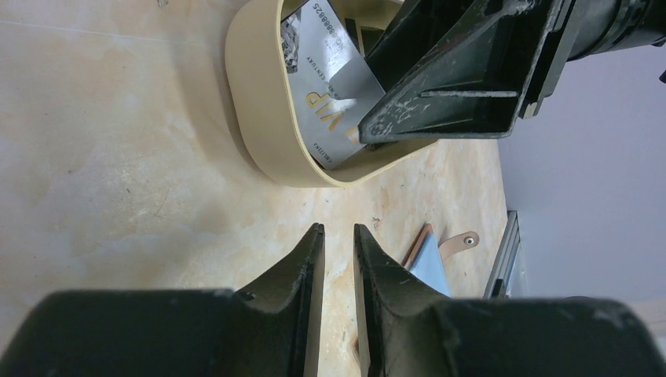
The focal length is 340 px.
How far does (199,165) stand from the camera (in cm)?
15.2

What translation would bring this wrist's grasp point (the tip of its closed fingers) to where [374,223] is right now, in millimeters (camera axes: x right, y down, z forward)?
(28, 8, 121)

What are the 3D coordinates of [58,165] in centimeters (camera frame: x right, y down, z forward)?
(-9.3, -0.8, 11.1)

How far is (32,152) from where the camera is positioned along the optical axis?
0.106 metres

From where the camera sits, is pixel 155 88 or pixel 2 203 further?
pixel 155 88

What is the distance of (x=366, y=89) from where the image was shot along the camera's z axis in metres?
0.181

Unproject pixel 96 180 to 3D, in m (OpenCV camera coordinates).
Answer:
(-0.086, -0.003, 0.119)

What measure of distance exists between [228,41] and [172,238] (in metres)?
0.088

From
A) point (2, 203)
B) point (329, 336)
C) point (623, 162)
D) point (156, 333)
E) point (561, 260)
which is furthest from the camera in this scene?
point (561, 260)

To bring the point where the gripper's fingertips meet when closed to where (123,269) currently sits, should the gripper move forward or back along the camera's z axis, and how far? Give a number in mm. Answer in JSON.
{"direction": "back", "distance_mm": 24}

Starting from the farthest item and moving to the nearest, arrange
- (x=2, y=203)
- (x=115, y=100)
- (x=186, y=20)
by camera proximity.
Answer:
(x=186, y=20) → (x=115, y=100) → (x=2, y=203)

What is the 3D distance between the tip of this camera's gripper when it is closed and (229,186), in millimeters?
58

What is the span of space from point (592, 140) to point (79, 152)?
740mm

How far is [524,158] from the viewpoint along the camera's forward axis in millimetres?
683

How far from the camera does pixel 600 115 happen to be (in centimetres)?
58.3

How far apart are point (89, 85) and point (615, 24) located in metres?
0.242

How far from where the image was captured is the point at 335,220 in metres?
0.230

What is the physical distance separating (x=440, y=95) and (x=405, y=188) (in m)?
0.158

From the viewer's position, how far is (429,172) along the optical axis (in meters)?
0.363

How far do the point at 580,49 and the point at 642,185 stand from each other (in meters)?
0.591

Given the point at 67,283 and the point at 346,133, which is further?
the point at 346,133

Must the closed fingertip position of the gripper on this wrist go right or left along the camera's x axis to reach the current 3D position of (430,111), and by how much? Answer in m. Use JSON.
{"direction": "right", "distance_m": 0.046}

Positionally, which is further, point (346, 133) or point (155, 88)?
point (346, 133)

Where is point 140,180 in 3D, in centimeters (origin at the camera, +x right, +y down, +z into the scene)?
(-7.7, -0.3, 13.1)

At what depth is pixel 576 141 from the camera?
24.50 inches

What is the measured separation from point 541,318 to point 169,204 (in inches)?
5.53

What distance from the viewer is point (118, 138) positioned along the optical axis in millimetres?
125
